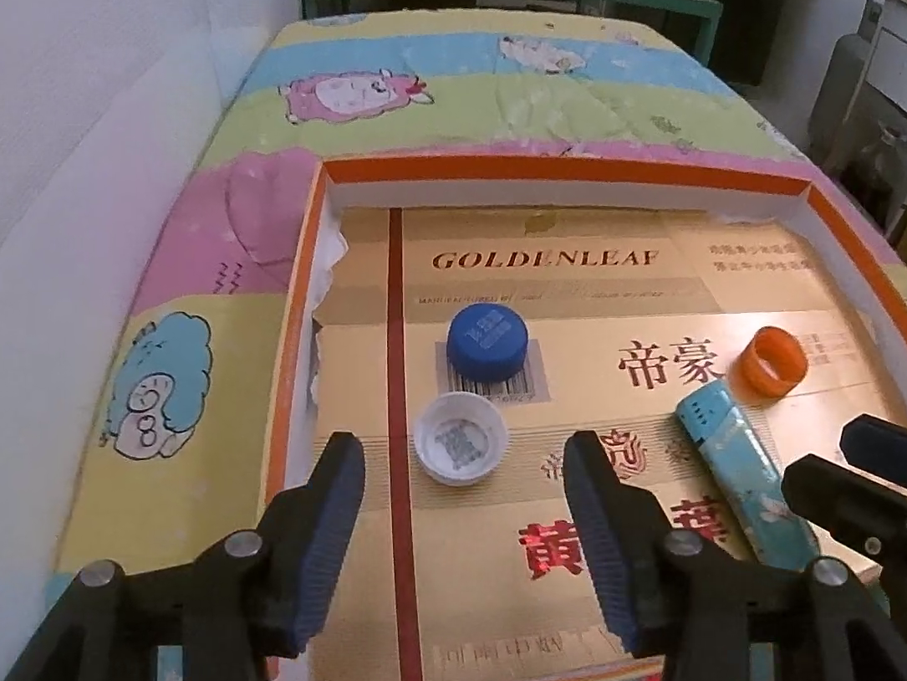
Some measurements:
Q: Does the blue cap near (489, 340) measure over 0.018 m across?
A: yes
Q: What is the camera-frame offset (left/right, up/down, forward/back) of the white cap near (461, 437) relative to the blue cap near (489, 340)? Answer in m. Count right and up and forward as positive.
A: (-0.010, -0.032, -0.017)
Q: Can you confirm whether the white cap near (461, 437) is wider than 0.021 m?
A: yes
